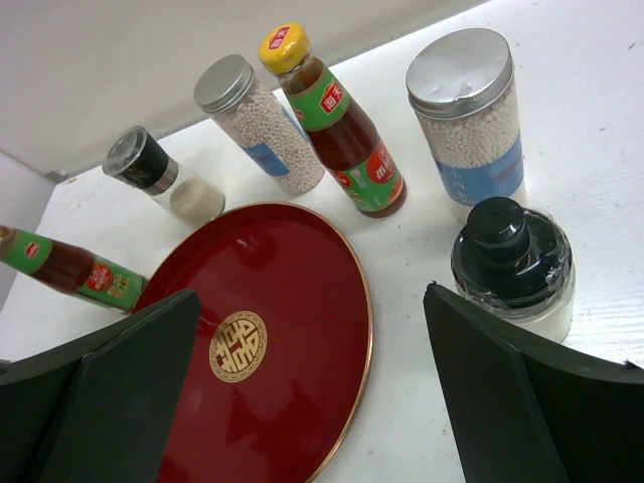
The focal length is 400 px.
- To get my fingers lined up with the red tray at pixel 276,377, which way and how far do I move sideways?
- About 4 cm to the left.
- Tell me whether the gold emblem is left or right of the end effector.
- left
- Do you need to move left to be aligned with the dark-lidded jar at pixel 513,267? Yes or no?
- no
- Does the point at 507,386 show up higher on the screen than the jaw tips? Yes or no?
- No.
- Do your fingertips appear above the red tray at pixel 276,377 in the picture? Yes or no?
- Yes.
